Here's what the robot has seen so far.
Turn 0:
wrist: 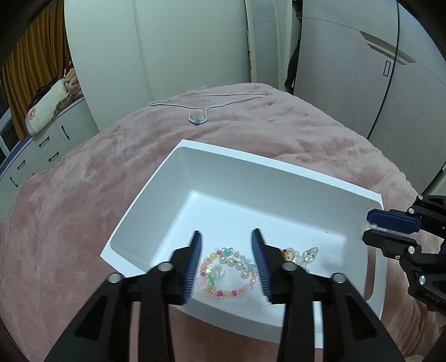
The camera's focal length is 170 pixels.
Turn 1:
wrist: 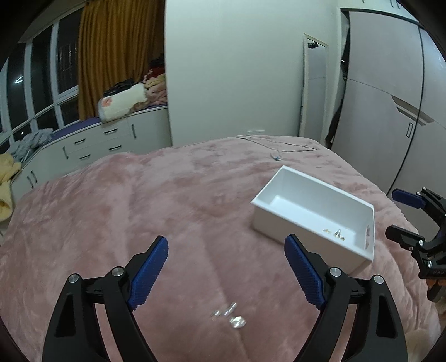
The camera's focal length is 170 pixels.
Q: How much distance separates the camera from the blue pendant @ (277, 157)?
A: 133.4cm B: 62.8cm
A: B: 62.8cm
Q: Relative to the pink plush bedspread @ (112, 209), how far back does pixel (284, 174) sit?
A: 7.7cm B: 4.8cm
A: A: 7.7cm
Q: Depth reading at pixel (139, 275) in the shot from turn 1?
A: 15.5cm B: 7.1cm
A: B: 7.1cm
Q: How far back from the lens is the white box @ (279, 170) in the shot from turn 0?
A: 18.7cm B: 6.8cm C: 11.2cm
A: A: 18.7cm
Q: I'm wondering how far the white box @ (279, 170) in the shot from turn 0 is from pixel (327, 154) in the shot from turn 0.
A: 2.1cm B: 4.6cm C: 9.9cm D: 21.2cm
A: D: 21.2cm
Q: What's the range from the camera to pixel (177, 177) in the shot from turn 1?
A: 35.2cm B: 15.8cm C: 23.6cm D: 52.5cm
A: D: 52.5cm
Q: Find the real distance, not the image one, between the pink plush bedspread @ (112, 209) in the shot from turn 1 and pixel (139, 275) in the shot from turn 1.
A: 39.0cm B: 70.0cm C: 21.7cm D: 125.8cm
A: A: 39.0cm
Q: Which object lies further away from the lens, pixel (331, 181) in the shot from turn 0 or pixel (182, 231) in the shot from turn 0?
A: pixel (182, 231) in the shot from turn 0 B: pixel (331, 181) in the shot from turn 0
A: A: pixel (182, 231) in the shot from turn 0
